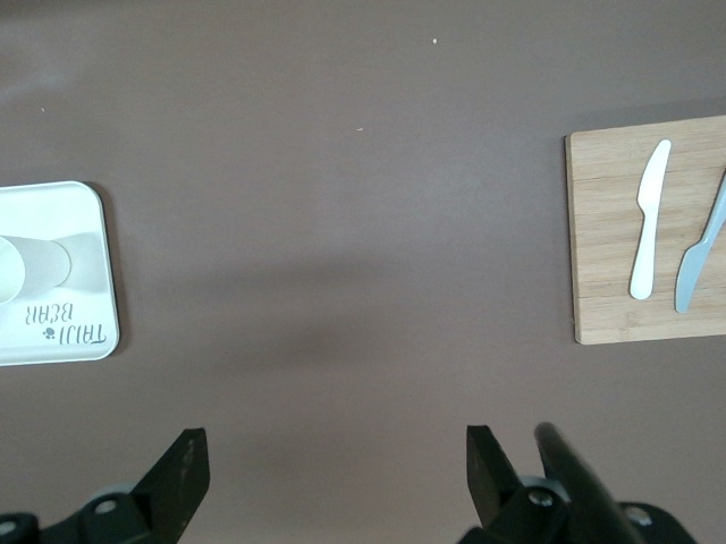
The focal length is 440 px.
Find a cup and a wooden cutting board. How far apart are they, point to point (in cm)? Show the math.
Cup: at (34, 265), depth ≈ 47.9 cm
Wooden cutting board: at (606, 159), depth ≈ 47.3 cm
Offset across the image ≈ 63.6 cm
Depth offset = 47.9 - 47.3 = 0.6 cm
Straight-line distance = √(offset across the image² + depth offset²) = √(63.6² + 0.6²) = 63.6 cm
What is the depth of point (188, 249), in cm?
53.0
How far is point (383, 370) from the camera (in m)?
0.53
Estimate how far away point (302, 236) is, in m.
0.52
